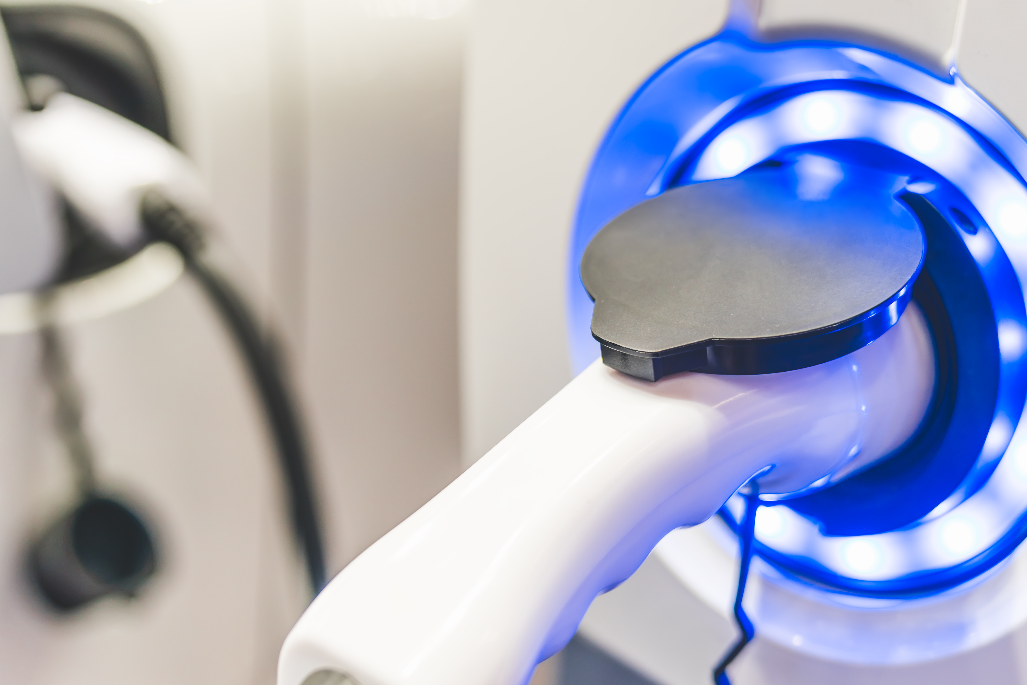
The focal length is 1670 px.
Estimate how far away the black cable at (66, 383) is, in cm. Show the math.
Endpoints: (38, 292), (89, 495)
True size: about 12.6 cm
Size in pixels = sqrt((89 - 38)^2 + (495 - 292)^2) = 209 px
Depth = focal length * true size / size in pixels = 1670 * 12.6 / 209 = 100.7 cm
